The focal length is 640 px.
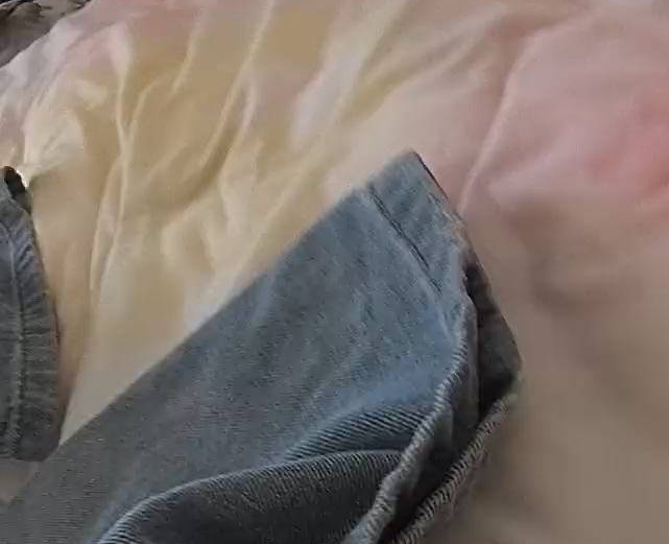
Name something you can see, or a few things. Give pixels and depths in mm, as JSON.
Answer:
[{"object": "denim garment", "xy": [212, 430], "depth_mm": 174}]

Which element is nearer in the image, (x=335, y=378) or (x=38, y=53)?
(x=335, y=378)

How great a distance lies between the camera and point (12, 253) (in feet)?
0.978

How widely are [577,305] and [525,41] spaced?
0.119 meters

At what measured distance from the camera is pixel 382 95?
9.34 inches

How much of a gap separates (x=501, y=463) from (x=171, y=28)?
0.353m

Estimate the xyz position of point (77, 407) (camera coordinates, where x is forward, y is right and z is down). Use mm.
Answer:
(232, -101, 50)

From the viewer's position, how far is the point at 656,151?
164 mm

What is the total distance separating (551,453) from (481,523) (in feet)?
0.071

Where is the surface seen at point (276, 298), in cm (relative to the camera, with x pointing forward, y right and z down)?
(18.5, -1.7, 0.7)

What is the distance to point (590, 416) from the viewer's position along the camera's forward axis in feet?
0.426

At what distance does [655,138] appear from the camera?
16.7cm

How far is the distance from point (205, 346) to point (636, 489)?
0.425 feet

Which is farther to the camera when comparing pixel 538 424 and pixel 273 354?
pixel 273 354

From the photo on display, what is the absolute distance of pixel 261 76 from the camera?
0.297 m

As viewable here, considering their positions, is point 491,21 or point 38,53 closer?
point 491,21

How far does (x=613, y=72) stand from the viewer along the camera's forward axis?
0.192 m

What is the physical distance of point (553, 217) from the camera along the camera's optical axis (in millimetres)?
167
